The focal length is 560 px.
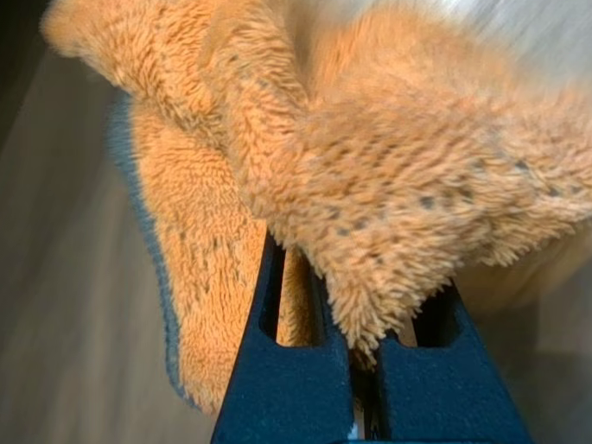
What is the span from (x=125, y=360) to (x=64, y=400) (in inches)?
1.39

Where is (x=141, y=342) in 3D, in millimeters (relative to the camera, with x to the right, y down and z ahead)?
(-47, 36, 169)

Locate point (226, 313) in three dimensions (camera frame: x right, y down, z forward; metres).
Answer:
(-0.017, 0.022, 0.134)

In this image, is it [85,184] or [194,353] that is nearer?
[194,353]

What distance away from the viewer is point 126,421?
0.571 ft

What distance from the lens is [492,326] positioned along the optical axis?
116 mm

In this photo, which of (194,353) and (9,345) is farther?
(9,345)

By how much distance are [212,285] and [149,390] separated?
5.4 cm

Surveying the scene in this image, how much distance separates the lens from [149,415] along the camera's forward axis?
0.552 ft

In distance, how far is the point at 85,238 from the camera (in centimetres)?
18.0

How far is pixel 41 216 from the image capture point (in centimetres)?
19.2

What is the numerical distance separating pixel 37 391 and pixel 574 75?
0.631ft

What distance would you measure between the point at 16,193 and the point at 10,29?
0.192 feet

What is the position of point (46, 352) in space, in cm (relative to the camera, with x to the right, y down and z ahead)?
(-8.6, 4.5, 19.4)

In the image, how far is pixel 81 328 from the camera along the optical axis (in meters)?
0.183

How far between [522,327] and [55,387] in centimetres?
15.4

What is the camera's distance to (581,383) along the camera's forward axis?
108 millimetres

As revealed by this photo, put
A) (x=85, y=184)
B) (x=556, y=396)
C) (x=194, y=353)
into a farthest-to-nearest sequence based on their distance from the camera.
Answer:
(x=85, y=184) > (x=194, y=353) > (x=556, y=396)

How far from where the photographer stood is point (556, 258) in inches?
4.32

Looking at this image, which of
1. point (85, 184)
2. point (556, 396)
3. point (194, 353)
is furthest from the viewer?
point (85, 184)

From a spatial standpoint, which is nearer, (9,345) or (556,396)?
(556,396)

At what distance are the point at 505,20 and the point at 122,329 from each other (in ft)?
0.451

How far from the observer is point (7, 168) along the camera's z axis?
200 millimetres
